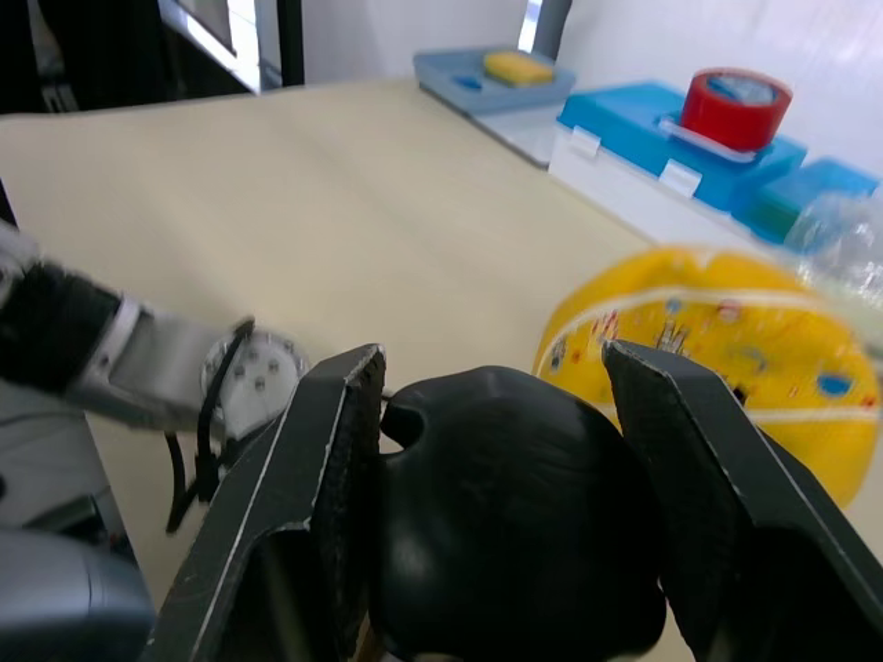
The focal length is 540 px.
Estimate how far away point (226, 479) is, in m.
0.063
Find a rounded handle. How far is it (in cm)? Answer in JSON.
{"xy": [504, 510], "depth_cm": 6.8}
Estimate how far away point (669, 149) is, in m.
0.553
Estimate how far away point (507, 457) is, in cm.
7.2
